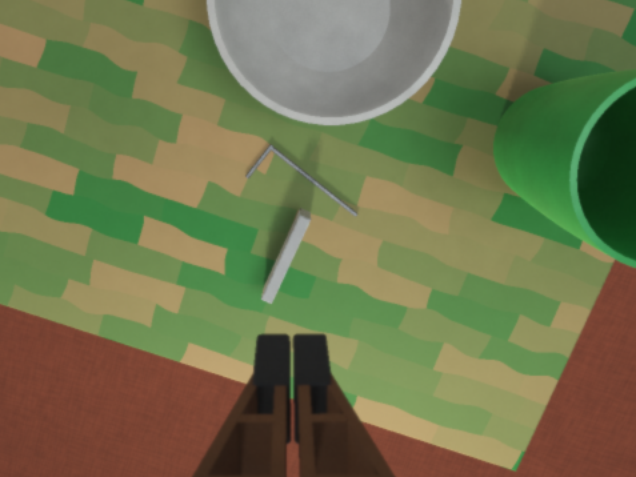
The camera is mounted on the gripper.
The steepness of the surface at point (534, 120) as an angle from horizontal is 87 degrees.
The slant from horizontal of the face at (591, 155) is 0 degrees.
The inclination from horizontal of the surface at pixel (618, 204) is 86 degrees.
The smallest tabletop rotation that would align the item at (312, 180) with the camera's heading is 47 degrees.
